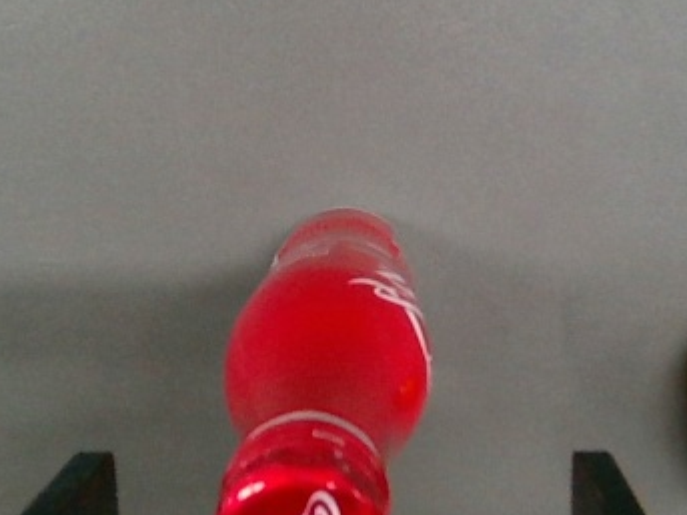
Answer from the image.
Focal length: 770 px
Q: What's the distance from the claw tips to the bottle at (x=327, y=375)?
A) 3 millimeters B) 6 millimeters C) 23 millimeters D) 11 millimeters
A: C)
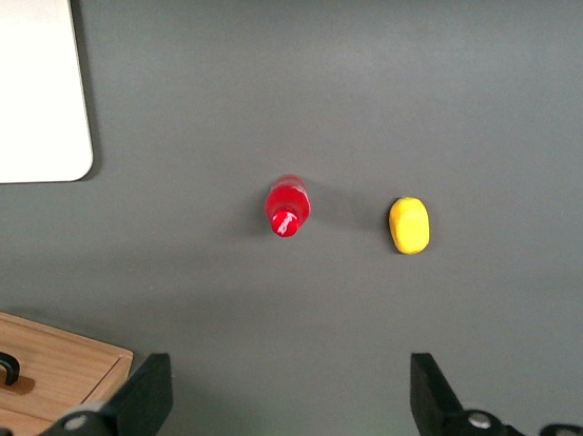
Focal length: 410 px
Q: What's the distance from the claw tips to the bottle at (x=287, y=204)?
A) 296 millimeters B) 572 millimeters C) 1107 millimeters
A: A)
